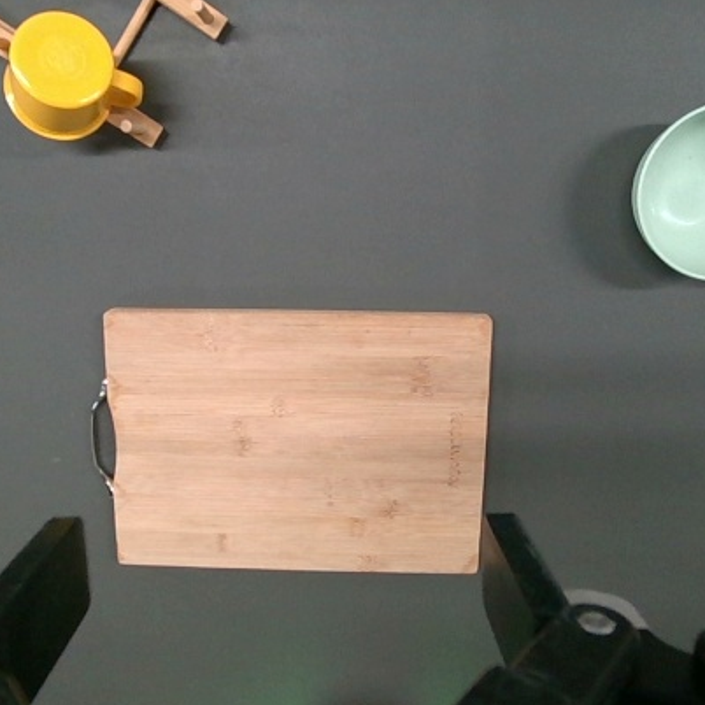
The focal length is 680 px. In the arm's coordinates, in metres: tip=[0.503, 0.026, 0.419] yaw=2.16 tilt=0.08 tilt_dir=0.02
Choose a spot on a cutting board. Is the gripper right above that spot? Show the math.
Cutting board: at (299, 441)
Spot straight below the gripper: (339, 297)
Gap right in the image ~ -0.038 m
Gap up in the image ~ -0.125 m
Image right, in the arm's axes = (cos(yaw), sin(yaw)) = (cos(2.16), sin(2.16)) = (-0.556, 0.831)
Image up, in the arm's axes = (-sin(yaw), cos(yaw)) = (-0.831, -0.556)
Move = gap right * image right + gap up * image up = -0.038 * (-0.556, 0.831) + (-0.125) * (-0.831, -0.556) = (0.125, 0.038) m
Goal = tip + move = (0.503, 0.026) + (0.125, 0.038) = (0.628, 0.064) m
Length of the move = sqrt(0.125**2 + 0.038**2) = 0.131 m
Lined up (within 0.02 m)? 0.131 >= 0.02, so no
